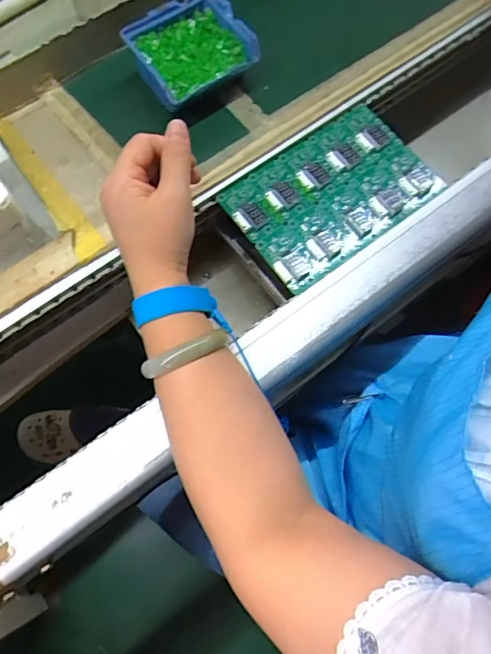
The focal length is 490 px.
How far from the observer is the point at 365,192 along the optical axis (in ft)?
1.53

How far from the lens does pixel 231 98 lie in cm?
50.2

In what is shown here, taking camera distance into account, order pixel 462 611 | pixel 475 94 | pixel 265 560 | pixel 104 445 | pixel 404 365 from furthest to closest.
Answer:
pixel 475 94, pixel 404 365, pixel 104 445, pixel 265 560, pixel 462 611

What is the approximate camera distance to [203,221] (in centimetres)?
49.5

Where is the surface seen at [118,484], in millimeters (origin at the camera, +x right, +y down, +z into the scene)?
(-98, 122, 380)

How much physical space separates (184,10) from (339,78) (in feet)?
0.55

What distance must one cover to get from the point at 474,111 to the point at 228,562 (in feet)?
1.97

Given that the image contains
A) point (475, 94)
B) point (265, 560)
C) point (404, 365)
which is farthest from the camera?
point (475, 94)

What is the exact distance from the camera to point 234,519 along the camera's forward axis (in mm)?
318

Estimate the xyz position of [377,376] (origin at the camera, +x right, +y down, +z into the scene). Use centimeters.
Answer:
(14.8, 5.5, 55.1)

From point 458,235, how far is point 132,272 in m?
0.29

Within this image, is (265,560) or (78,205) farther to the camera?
(78,205)

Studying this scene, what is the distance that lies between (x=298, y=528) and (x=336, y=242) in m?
0.26

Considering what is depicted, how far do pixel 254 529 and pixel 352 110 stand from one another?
0.41 m

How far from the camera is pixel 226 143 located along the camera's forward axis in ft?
1.54

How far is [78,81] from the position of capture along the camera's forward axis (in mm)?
515

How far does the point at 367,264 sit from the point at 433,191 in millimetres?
100

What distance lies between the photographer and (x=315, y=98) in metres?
0.48

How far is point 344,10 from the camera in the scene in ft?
2.08

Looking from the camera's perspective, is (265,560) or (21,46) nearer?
(265,560)

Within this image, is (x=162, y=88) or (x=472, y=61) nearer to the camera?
(x=162, y=88)

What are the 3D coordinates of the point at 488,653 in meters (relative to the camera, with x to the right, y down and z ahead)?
(0.094, 0.127, 0.191)

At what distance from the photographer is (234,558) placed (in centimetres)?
31.4
